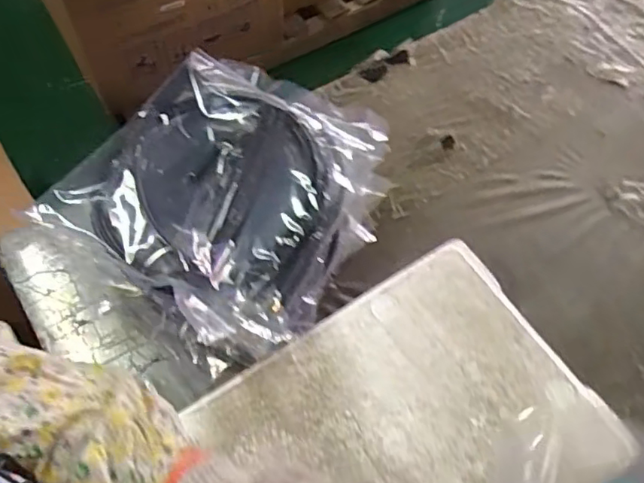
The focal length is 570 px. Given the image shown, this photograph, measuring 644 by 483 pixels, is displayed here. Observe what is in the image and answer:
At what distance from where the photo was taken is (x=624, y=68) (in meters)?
0.886

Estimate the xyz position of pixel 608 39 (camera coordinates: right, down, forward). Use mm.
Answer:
(456, -322, 920)

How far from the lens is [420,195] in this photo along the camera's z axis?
2.495ft

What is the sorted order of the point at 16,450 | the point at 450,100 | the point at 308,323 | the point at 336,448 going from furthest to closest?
the point at 450,100 > the point at 308,323 > the point at 336,448 > the point at 16,450

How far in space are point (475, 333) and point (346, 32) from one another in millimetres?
1494

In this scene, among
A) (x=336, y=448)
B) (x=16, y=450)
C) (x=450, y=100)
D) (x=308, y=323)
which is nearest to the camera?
(x=16, y=450)

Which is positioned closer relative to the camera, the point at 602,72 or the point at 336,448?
the point at 336,448

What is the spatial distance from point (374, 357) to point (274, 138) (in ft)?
0.825

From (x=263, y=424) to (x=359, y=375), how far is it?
0.107m

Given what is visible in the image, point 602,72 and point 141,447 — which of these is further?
point 602,72

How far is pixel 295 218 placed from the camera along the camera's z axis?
1.960 ft

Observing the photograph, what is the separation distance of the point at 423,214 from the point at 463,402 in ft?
0.856

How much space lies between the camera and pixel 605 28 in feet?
3.052

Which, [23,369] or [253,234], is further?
[253,234]

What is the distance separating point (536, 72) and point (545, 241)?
29.1 cm

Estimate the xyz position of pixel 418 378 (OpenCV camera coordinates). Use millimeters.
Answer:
(98, 140, 577)

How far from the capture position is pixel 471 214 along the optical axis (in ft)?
2.455

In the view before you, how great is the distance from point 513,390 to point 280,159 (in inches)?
13.09

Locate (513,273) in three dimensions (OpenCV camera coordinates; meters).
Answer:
(0.240, 0.040, 0.716)

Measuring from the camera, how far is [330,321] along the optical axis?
1.983 ft

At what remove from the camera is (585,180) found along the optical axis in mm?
781

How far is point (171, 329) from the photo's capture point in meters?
0.604

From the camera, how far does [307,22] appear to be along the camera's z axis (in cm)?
179.6
